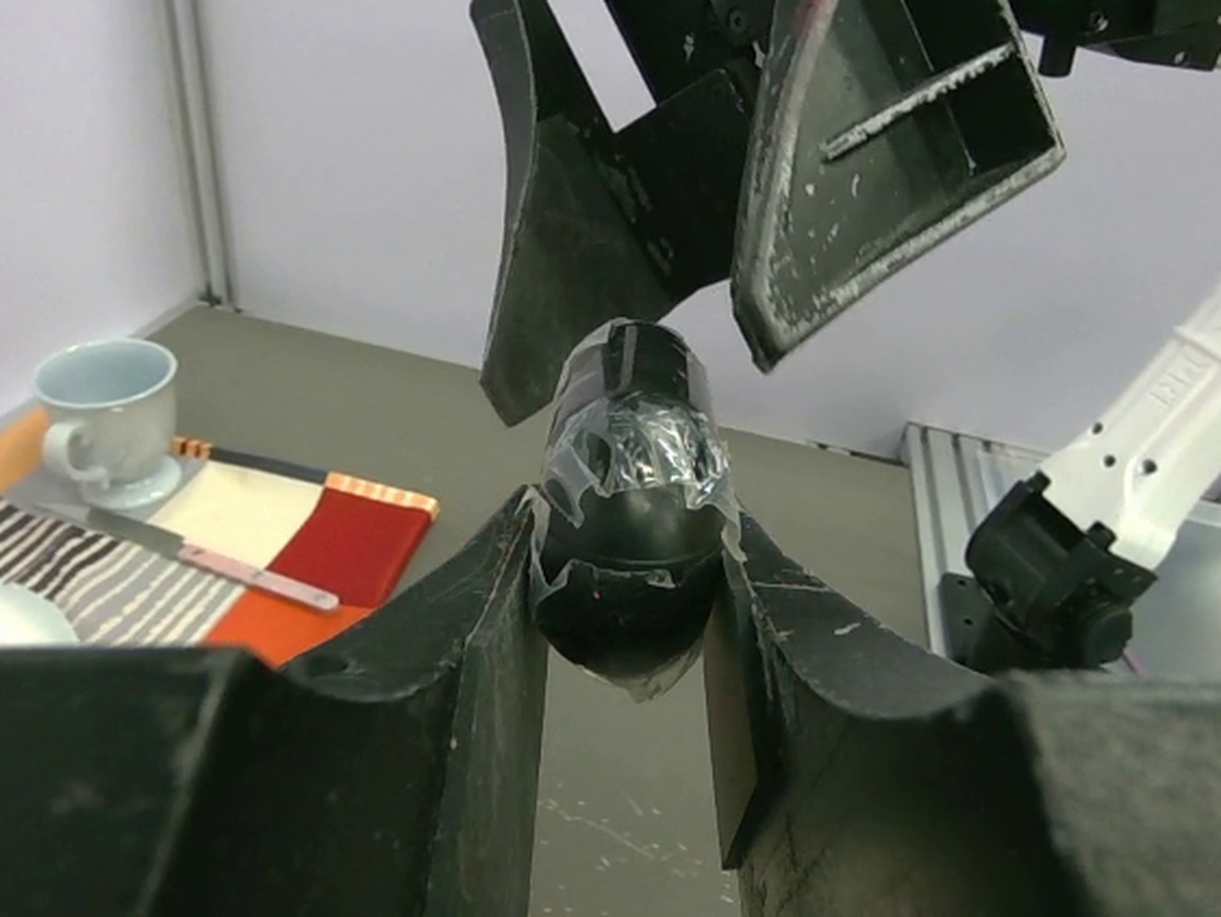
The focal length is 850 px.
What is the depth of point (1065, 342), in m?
0.75
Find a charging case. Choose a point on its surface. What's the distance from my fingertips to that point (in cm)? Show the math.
Where the fingertips would meet: pixel (624, 506), depth ≈ 14.9 cm
Charging case: pixel (631, 472), depth ≈ 10.0 cm
Ahead = object depth - fingertip depth = 10.0 - 14.9 = -4.9 cm
Right of the fingertips ≈ 0.0 cm
Down from the fingertips ≈ -1.0 cm
Straight-line distance = sqrt(ahead^2 + right^2 + down^2) = sqrt((-4.9)^2 + 0.0^2 + (-1.0)^2) = 5.0 cm
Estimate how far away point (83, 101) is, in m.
0.69
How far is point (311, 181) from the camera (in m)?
0.82
